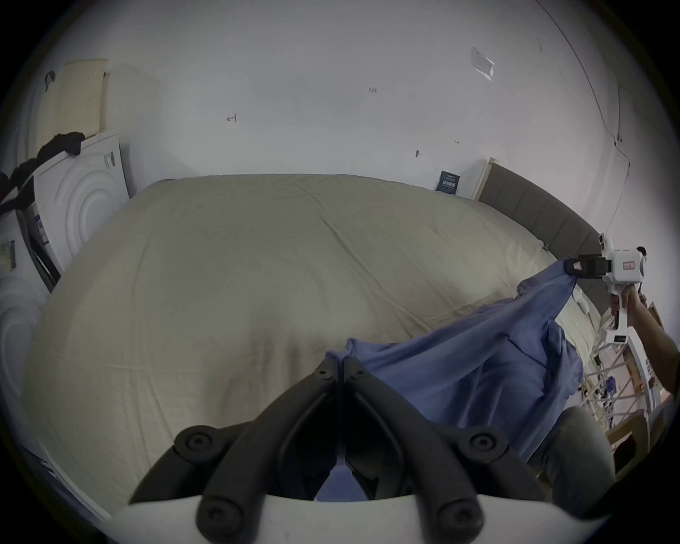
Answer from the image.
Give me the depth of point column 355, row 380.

approx. 0.080 m

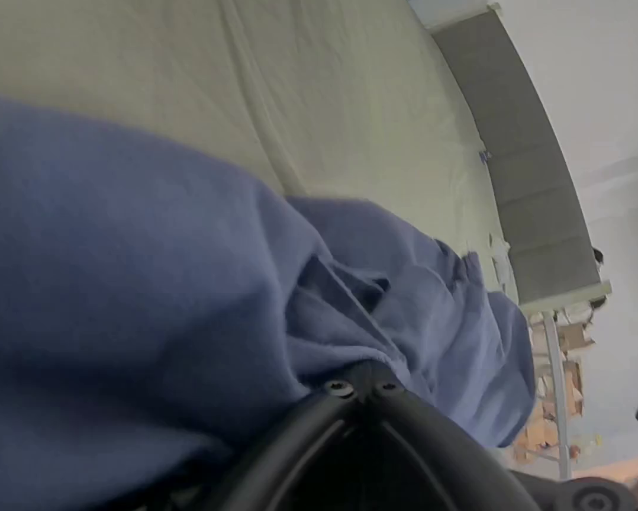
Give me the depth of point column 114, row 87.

approx. 0.088 m

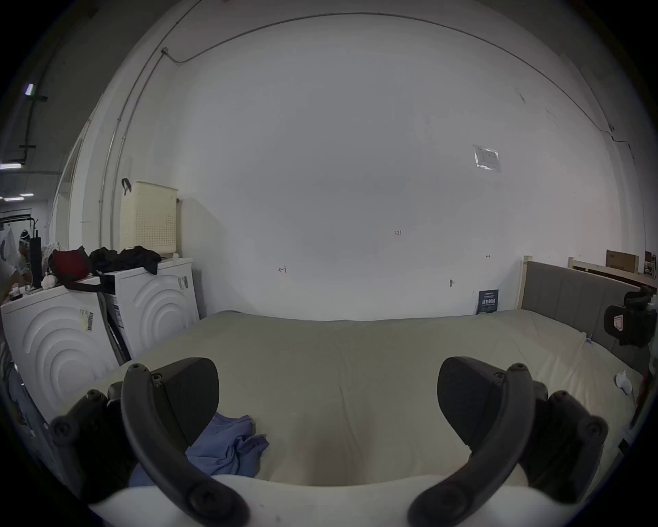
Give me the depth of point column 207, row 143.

approx. 1.043 m

